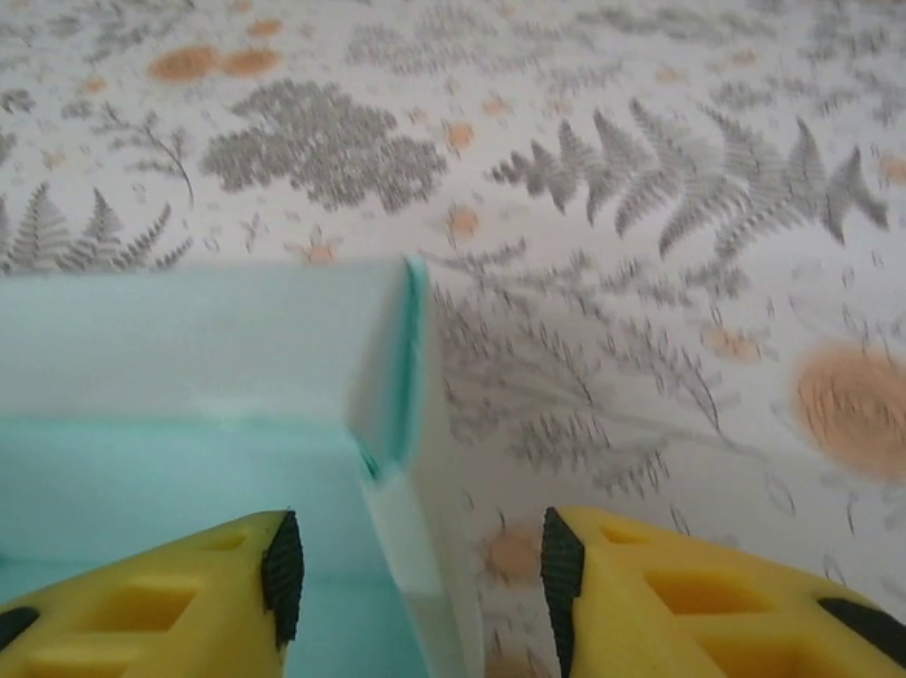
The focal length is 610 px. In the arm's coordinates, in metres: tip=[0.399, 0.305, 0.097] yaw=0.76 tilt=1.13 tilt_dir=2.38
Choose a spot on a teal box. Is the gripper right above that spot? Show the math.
Teal box: pixel (31, 447)
Spot straight below the gripper: (423, 536)
Gap right in the image ~ -0.091 m
Gap up in the image ~ 0.032 m
Image right, in the arm's axes = (cos(yaw), sin(yaw)) = (cos(0.76), sin(0.76)) = (0.725, 0.689)
Image up, in the arm's axes = (-sin(yaw), cos(yaw)) = (-0.689, 0.725)
Move = gap right * image right + gap up * image up = -0.091 * (0.725, 0.689) + 0.032 * (-0.689, 0.725) = (-0.088, -0.039) m
Goal = tip + move = (0.399, 0.305) + (-0.088, -0.039) = (0.311, 0.266) m
Distance to move = sqrt((-0.088)**2 + (-0.039)**2) = 0.096 m
Lined up (within 0.02 m)? 0.096 >= 0.02, so no
